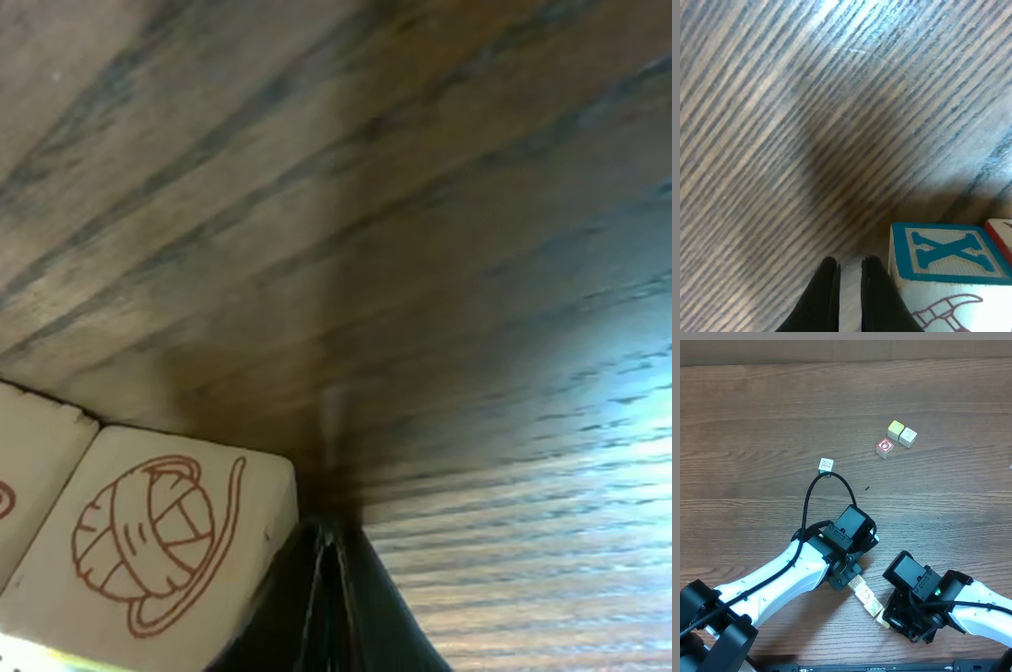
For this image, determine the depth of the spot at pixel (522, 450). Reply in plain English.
7.2 centimeters.
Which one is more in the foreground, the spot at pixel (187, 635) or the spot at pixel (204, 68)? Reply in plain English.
The spot at pixel (204, 68), by the look of it.
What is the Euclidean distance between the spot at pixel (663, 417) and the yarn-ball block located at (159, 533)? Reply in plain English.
~6.0 centimeters
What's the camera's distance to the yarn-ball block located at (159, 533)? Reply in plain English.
Estimated at 7.7 centimeters.
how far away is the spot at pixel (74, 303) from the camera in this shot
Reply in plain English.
Roughly 7.1 centimeters.
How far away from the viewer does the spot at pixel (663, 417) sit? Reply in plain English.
6.3 centimeters, roughly.
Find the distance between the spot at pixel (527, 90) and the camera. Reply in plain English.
Roughly 4.4 centimeters.
